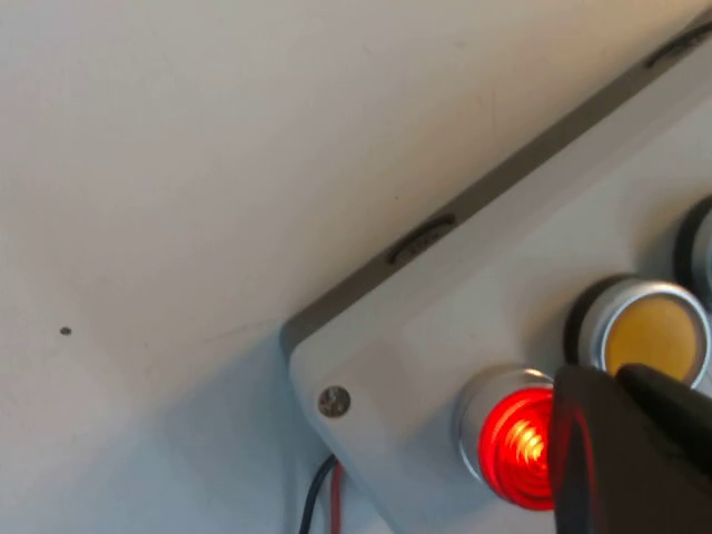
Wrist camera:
Q1. From this vantage point, how far off is pixel x=211, y=139? Use a full sentence.
A1. The distance between the camera and pixel x=211, y=139 comes out to 0.197 m.

Q2. How far is the box @ x=445, y=323 from me, looking through this camera? Use a full sentence. Write "can't see it" for anything that's not in the picture.
A2. The camera sees the box @ x=445, y=323 at a depth of 0.139 m.

